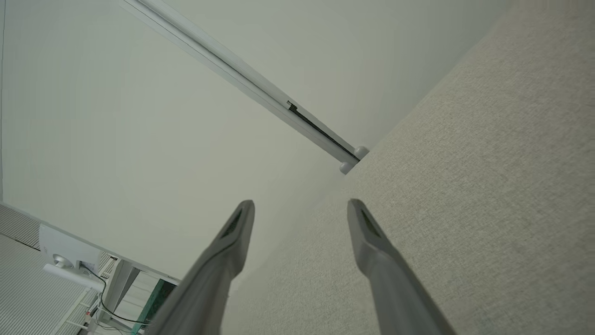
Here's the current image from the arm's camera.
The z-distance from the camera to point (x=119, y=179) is 33 inches.
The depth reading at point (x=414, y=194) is 10 inches.
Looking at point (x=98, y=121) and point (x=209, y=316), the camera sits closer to point (x=209, y=316).
